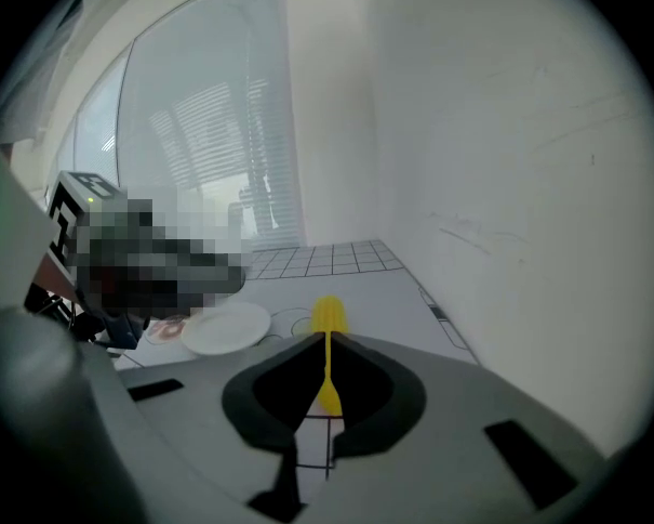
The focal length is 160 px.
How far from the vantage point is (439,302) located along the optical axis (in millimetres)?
250

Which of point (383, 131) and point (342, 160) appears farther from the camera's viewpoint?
point (342, 160)

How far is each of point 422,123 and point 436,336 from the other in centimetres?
36.3

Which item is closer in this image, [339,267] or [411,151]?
[411,151]

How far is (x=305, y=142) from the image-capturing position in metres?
0.46

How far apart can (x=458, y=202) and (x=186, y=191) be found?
2.930 feet

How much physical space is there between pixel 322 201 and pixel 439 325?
1.601 feet

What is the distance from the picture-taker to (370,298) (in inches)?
11.98

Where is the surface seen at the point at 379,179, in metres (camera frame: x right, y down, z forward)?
(0.182, -0.282, 0.502)

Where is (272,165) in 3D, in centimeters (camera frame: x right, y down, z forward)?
(-19.6, -34.9, 51.5)

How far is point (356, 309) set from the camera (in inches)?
11.10

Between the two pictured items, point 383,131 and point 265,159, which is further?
point 265,159

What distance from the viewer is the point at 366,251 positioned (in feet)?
1.64

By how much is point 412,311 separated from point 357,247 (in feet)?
1.06

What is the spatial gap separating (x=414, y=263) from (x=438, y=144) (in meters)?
0.24

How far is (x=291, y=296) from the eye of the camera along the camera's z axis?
33.6 cm

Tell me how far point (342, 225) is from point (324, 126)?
0.35 metres

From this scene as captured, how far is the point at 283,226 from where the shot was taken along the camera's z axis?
2.003ft

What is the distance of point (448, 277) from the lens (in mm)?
227

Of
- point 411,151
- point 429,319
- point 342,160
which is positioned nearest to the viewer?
point 429,319

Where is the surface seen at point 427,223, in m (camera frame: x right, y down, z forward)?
(0.191, -0.071, 0.275)

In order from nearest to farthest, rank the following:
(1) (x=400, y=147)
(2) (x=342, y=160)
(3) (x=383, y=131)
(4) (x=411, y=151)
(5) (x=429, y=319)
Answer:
(5) (x=429, y=319)
(4) (x=411, y=151)
(1) (x=400, y=147)
(3) (x=383, y=131)
(2) (x=342, y=160)

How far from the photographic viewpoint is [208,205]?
0.56 m
